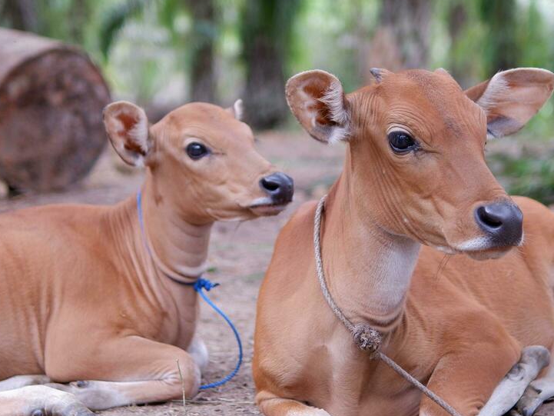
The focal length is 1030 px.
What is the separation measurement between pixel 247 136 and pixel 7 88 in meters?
4.16

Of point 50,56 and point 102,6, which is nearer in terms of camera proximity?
point 50,56

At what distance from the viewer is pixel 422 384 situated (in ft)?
12.8

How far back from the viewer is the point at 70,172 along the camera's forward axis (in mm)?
9015

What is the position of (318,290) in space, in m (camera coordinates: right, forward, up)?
(0.15, 3.80, -0.30)

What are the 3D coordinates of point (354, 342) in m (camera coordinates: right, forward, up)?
(0.28, 3.67, -0.48)

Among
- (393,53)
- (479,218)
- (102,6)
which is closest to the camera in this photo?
(479,218)

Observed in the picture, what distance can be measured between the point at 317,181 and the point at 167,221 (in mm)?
5550

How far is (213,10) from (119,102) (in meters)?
12.9

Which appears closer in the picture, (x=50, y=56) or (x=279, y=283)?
(x=279, y=283)

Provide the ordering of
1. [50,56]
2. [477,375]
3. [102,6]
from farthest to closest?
[102,6]
[50,56]
[477,375]

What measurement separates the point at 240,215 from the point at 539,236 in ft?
4.55

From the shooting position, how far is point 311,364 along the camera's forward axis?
3764 mm

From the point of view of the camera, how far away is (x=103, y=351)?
15.1ft

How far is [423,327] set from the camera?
3.96m

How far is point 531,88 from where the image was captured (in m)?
3.83

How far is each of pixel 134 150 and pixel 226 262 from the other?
268cm

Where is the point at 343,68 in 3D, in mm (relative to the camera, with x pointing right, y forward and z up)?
(2224, 33968, 4652)

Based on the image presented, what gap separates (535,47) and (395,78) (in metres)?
20.9

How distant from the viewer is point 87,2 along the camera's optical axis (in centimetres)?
2382

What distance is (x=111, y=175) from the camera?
1040 centimetres

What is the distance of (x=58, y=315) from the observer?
4.74 meters

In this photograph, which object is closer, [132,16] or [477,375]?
[477,375]
